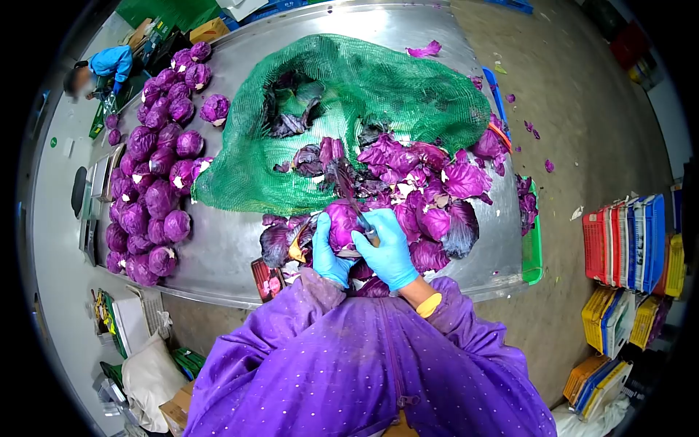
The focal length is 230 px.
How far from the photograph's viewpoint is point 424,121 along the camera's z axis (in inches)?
19.91

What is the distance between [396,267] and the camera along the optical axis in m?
0.327

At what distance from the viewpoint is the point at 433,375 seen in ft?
0.629

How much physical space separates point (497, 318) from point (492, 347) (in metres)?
1.351

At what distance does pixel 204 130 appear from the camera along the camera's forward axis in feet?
2.082

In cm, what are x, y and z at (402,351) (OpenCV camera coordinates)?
(5.4, 16.8, 23.5)

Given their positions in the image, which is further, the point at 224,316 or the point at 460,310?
the point at 224,316

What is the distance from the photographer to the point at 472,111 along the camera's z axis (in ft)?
1.342

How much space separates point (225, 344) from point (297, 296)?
14.3 cm

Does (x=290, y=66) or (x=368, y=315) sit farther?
(x=290, y=66)

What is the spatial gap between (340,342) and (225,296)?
49.0 cm

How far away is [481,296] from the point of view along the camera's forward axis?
1.544ft

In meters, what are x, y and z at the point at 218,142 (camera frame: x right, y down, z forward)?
(-0.456, -0.234, 0.598)

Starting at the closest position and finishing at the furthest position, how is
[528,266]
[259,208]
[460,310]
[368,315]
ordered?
[460,310]
[368,315]
[259,208]
[528,266]

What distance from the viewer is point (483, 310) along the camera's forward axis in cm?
126.0

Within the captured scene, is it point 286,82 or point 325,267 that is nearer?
point 325,267

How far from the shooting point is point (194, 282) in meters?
0.573

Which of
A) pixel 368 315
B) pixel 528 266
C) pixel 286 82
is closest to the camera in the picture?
pixel 368 315

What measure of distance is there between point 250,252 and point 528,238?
141.2 cm

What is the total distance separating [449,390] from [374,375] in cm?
8.4

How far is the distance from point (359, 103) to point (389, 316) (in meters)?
0.494

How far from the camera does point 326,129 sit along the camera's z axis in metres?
0.566

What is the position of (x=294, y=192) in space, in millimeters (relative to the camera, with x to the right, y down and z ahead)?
(-163, -55, 550)
